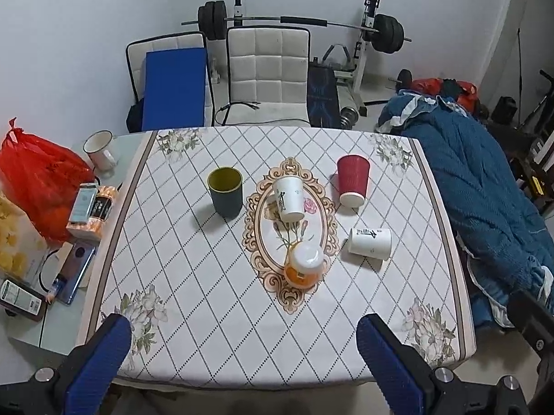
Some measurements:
If the green cup at pixel (223,180) had been mistakenly moved to exactly where the red cup at pixel (352,166) is, which way would it need to go back in the image, left or right?
Answer:
left
Which has fewer pixel columns between it and the image's right edge: the red cup at pixel (352,166) or the green cup at pixel (223,180)?
Answer:
the red cup
